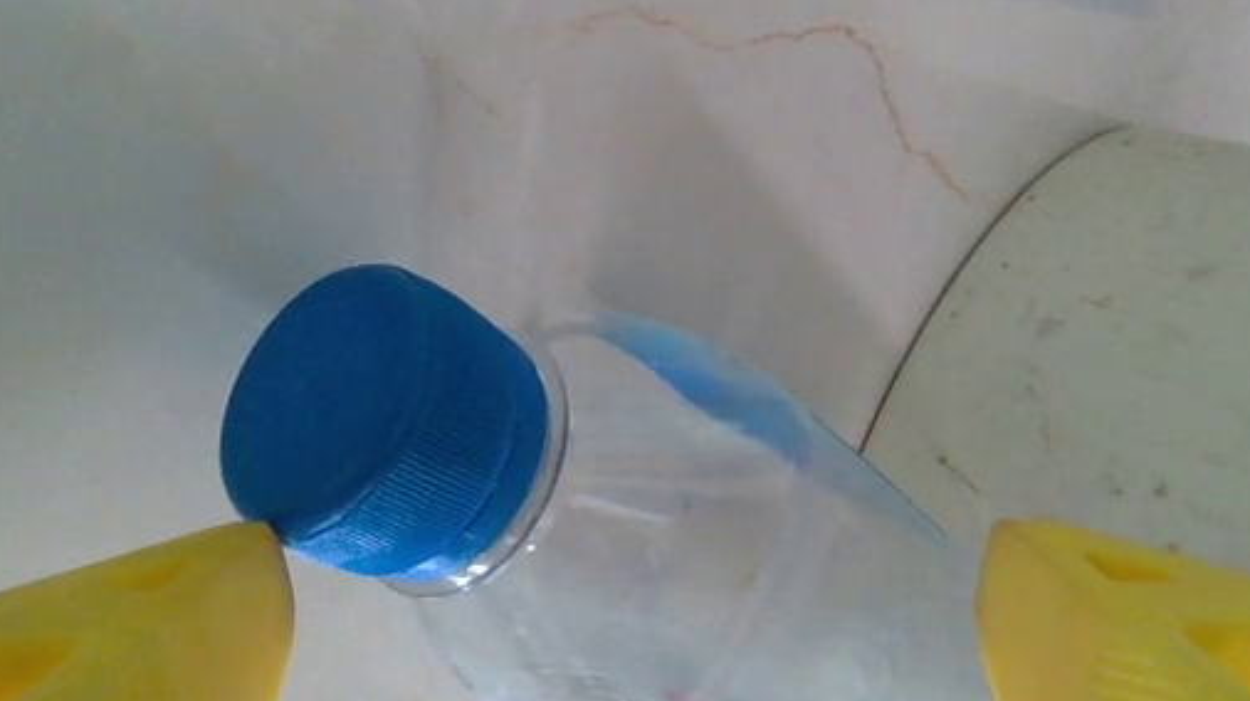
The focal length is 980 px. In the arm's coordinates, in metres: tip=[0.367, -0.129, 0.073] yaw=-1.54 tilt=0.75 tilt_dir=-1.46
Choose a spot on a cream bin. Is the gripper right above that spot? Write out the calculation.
Cream bin: at (1159, 334)
Spot straight below the gripper: (550, 509)
Offset right in the image ≈ 0.145 m
Offset up in the image ≈ -0.032 m (measured parallel to the ground, though from here the point appears above the landing spot)
Image right, in the arm's axes = (cos(yaw), sin(yaw)) = (cos(-1.54), sin(-1.54)) = (0.031, -1.000)
Image up, in the arm's axes = (-sin(yaw), cos(yaw)) = (1.000, 0.031)
Move = offset right × image right + offset up × image up = 0.145 × (0.031, -1.000) + (-0.032) × (1.000, 0.031) = (-0.028, -0.146) m
New position = tip + move = (0.367, -0.129) + (-0.028, -0.146) = (0.339, -0.275) m
Length of the move = √((-0.028)² + (-0.146)²) = 0.149 m
Lined up (within 0.02 m)? 0.149 ≥ 0.02, so no
